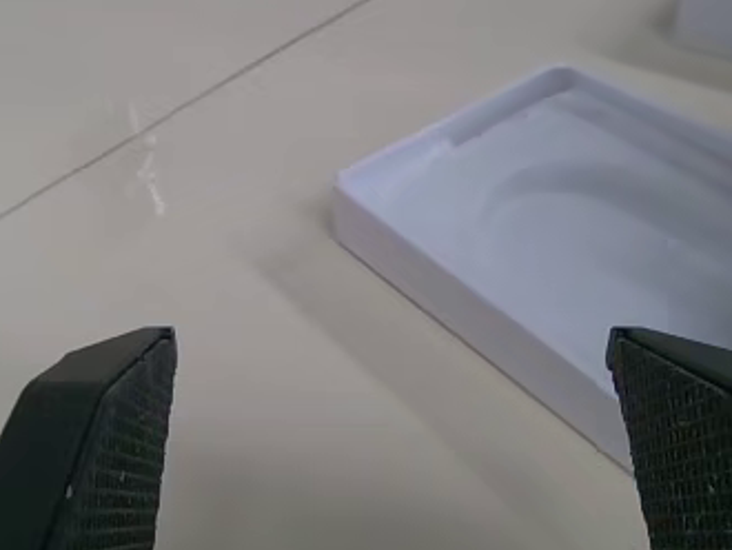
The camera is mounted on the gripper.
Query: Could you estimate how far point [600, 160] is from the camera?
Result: Looks like 26.3 centimeters.
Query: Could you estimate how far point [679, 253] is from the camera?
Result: Looks like 23.2 centimeters.
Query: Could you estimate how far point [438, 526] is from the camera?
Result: Looks like 17.2 centimeters.
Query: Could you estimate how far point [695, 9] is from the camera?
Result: Looks like 30.6 centimeters.
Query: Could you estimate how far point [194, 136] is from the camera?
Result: Looks like 28.5 centimeters.
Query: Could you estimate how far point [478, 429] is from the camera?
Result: Looks like 19.3 centimeters.
